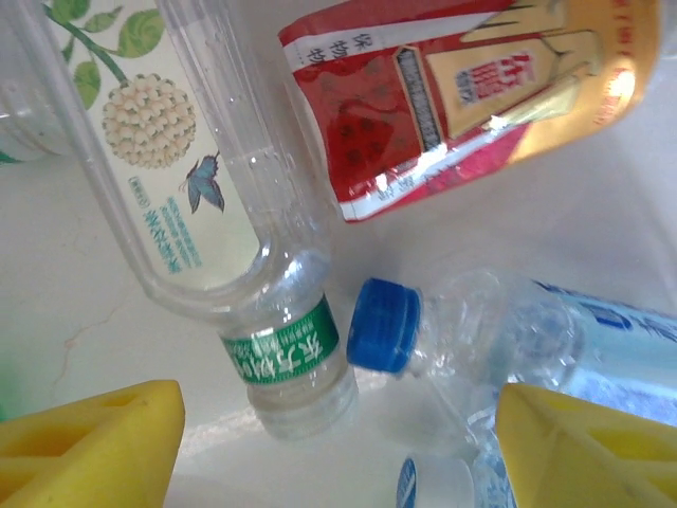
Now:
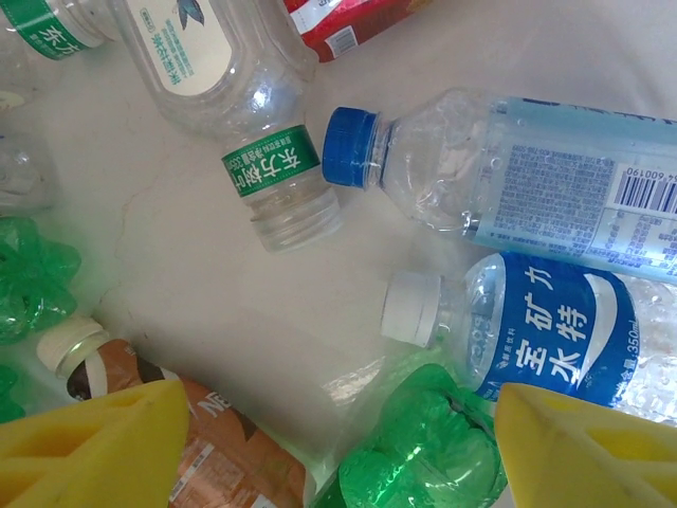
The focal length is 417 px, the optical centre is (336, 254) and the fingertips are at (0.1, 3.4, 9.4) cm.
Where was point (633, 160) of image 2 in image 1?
out of view
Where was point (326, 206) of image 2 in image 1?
[345, 391]
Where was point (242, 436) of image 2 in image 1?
out of view
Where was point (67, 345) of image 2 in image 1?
out of view
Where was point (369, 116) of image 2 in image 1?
[409, 294]
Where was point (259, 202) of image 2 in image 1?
[268, 391]
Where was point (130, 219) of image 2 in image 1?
[75, 357]
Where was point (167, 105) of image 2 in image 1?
[158, 292]
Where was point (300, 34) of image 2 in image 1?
[346, 218]
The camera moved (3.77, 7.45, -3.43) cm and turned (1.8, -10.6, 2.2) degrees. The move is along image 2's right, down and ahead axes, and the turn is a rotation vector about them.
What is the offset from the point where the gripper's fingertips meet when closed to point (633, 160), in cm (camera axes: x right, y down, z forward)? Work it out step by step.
Match in image 1: out of view, so can't triangulate
Estimated depth ≈ 13.5 cm
Right of the camera = (x - centre x) * depth / focal length = (633 - 336) * 13.5 / 417 = 9.6 cm
Down from the camera = (y - centre y) * depth / focal length = (160 - 254) * 13.5 / 417 = -3.0 cm
From the fingertips = (right, down, depth) - fingertips = (9.6, -3.0, 13.5) - (0.1, 3.4, 9.4) = (9.5, -6.4, 4.1) cm
Would closing now pinch that exact spot? no
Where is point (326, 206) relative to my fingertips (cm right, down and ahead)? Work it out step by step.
Match in image 1: (345, 391)
Lens distortion: small
Without the rotation = (345, 391) rotated by (-1.8, 10.6, -2.2) degrees = (430, 407)
Parallax in y = 407 - 206 = 201 px
Pixels from centre = 407 - 254 = 153 px
Depth = (focal length * move down - pixels from centre * move ahead) / parallax = (417 * 7.45 - 153 * (-3.43)) / 201 = (3106.65 - (-524.79)) / 201 = 3631.44 / 201 = 18.1 cm
Right of the camera = (x - centre x) * depth / focal length = (326 - 336) * 18.1 / 417 = -0.4 cm
Down from the camera = (y - centre y) * depth / focal length = (206 - 254) * 18.1 / 417 = -2.1 cm
From the fingertips = (right, down, depth) - fingertips = (-0.4, -2.1, 18.1) - (0.1, 3.4, 9.4) = (-0.5, -5.5, 8.7) cm
Would closing now pinch that exact spot? no
